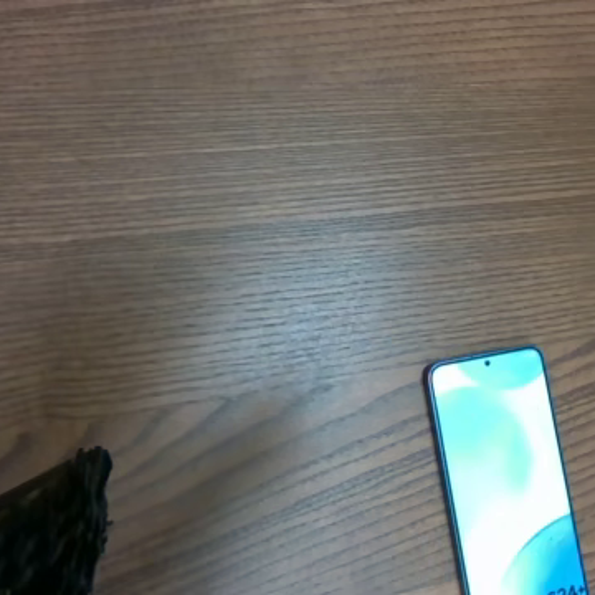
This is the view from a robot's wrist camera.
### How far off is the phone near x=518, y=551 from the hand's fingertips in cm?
25.2

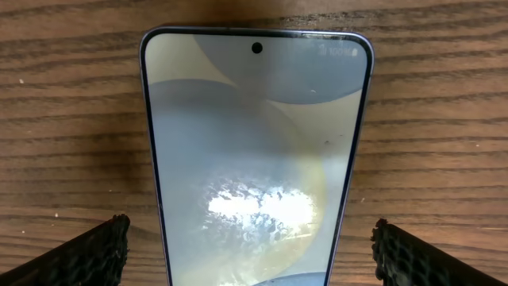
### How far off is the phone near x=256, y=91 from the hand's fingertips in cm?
5.2

